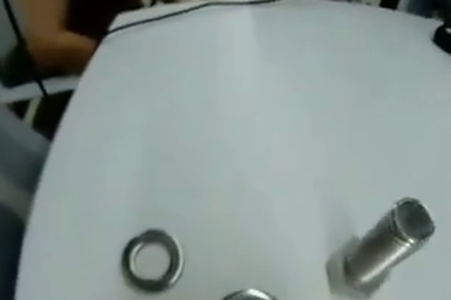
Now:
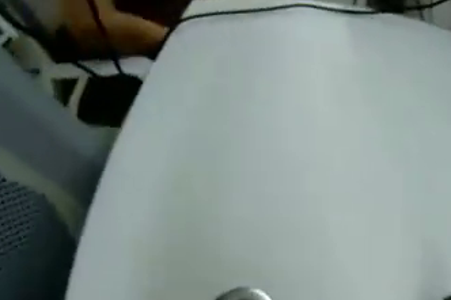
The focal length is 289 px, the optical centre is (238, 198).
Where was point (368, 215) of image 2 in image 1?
[264, 162]
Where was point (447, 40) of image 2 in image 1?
[357, 12]
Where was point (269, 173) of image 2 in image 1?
[176, 142]
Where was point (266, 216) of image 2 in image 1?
[174, 175]
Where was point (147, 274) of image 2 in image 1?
[83, 236]
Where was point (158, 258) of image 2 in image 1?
[91, 221]
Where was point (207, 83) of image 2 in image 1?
[128, 82]
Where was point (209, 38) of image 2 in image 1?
[132, 46]
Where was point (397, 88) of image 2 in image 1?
[296, 59]
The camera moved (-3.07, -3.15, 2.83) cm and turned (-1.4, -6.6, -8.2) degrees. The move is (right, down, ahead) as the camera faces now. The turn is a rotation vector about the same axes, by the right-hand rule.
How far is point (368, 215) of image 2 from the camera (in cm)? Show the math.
Match in image 1: (264, 162)
Lens distortion: too large to triangulate
Depth by eye ~ 14.4 cm
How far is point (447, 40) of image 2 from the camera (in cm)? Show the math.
Match in image 1: (357, 12)
Lens distortion: too large to triangulate
Depth by eye ~ 23.9 cm
